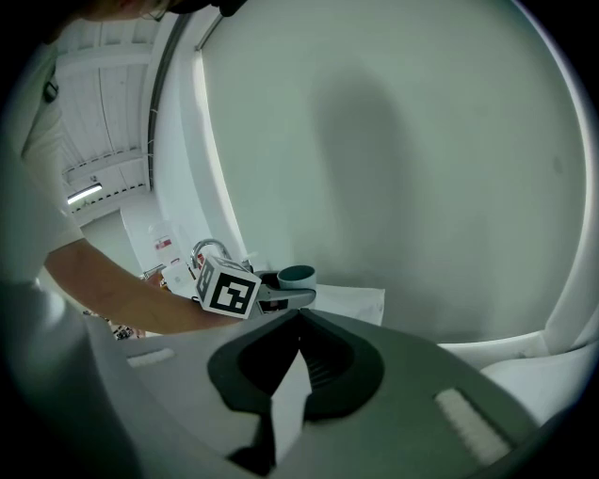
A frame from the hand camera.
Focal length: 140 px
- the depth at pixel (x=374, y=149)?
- 296 mm.
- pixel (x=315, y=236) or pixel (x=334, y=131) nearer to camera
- Pixel (x=334, y=131).
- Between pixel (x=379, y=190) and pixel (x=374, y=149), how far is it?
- 107 mm.
